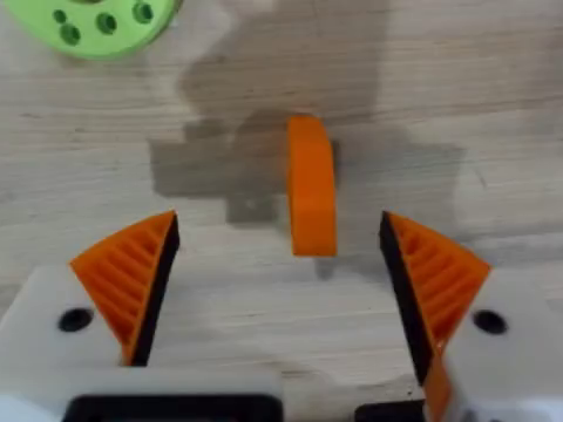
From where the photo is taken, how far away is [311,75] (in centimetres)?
24.3

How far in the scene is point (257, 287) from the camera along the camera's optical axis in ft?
1.01

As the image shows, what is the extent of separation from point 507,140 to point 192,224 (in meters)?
0.21

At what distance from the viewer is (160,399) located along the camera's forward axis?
0.11 m

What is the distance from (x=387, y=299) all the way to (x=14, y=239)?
0.859 ft

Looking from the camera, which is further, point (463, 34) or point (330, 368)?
point (330, 368)

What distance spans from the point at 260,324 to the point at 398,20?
225mm

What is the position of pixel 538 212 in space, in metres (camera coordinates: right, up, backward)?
(0.174, -0.001, -0.291)

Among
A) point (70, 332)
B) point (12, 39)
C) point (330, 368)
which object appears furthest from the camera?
point (330, 368)

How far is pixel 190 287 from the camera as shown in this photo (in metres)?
0.31

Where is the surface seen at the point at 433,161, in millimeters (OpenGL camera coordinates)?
(95, 31, -270)

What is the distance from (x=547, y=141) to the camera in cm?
26.8

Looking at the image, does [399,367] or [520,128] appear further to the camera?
[399,367]

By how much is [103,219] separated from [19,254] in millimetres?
66

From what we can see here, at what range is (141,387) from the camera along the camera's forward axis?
0.11 m

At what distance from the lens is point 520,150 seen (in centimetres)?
27.0

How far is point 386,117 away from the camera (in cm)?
25.6

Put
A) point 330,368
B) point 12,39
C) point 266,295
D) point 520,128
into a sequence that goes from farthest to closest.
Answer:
1. point 330,368
2. point 266,295
3. point 520,128
4. point 12,39

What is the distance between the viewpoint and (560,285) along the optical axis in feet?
1.05

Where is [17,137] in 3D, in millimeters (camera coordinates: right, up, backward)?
(-156, 43, -251)

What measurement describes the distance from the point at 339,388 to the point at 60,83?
1.003 feet

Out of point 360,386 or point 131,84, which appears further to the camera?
point 360,386

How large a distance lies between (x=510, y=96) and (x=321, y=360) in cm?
23.3
